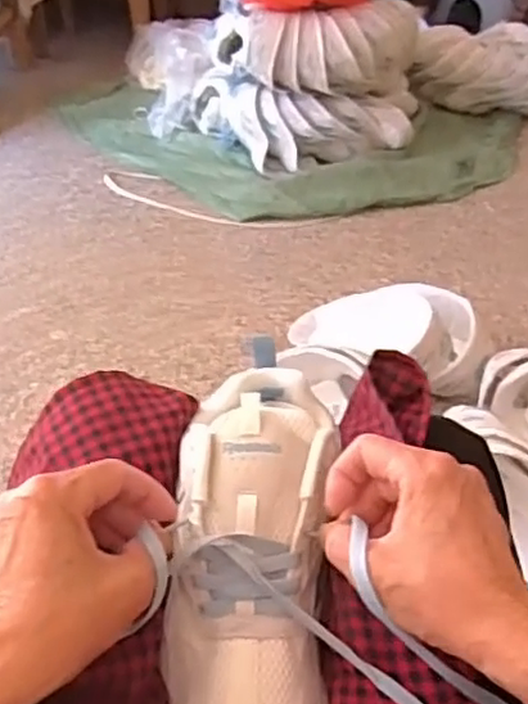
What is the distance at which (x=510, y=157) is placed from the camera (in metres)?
1.604

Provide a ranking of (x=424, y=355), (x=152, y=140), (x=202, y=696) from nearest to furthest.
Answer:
(x=202, y=696) < (x=424, y=355) < (x=152, y=140)

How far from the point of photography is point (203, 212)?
1.442 meters

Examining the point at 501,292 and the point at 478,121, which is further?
the point at 478,121

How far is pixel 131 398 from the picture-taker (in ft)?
1.558

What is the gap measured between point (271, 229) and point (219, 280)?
17.9cm

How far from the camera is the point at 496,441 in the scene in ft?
2.814

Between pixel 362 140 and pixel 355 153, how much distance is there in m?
0.028

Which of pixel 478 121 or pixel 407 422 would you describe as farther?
pixel 478 121

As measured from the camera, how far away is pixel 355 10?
4.655 feet

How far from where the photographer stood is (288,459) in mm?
436

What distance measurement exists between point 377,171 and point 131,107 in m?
0.603

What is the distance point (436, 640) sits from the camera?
0.340 metres

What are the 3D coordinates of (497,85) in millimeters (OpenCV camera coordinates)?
(504, -575, 1681)

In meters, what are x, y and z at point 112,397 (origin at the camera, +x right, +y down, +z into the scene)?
(-0.093, 0.028, 0.471)

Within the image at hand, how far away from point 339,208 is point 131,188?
1.336 ft

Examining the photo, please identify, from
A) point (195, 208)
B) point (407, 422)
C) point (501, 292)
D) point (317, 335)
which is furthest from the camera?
point (195, 208)

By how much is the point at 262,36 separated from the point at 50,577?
1.247 m

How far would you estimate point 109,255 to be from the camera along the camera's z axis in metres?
1.334

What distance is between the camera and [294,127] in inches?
58.89

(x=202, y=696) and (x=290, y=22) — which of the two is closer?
(x=202, y=696)

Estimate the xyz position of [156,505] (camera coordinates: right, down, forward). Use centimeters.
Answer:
(-5.7, 8.1, 40.3)

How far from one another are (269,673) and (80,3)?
2.083 m
